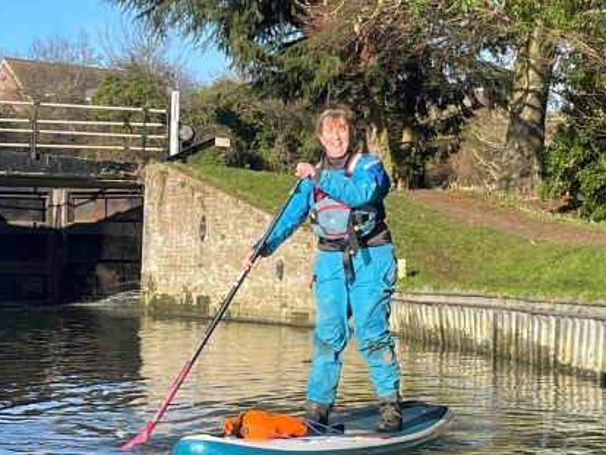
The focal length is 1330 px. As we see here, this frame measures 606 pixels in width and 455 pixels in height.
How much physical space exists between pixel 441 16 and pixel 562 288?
472 inches

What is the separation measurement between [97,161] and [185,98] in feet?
83.0

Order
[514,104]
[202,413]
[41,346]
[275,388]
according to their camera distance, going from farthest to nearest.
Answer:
[514,104] > [41,346] > [275,388] > [202,413]

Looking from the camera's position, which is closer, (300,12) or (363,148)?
(363,148)

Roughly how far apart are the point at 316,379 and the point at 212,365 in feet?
29.5

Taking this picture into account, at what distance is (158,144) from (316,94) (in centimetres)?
545

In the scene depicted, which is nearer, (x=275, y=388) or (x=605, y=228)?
(x=275, y=388)

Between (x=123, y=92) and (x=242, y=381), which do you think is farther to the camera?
(x=123, y=92)

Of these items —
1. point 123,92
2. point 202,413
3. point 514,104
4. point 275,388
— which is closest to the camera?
point 202,413

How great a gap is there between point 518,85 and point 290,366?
733 inches

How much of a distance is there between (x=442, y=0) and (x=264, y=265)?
25.0ft

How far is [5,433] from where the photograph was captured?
1315cm

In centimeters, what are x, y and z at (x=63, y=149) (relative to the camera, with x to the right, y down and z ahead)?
(-726, -235, 4007)

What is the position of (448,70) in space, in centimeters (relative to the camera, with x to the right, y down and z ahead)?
(434, -467, 3976)

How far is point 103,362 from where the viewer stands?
68.5 ft

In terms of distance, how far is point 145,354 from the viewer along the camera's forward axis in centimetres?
2235

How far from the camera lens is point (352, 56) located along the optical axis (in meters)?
39.1

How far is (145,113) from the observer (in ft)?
118

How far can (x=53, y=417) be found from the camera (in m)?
14.4

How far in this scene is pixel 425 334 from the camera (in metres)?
25.2

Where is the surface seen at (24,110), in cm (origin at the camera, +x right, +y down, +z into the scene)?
(-1261, -530, 5973)

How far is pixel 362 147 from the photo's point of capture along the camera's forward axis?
42.6 ft

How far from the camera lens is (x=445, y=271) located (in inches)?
1146
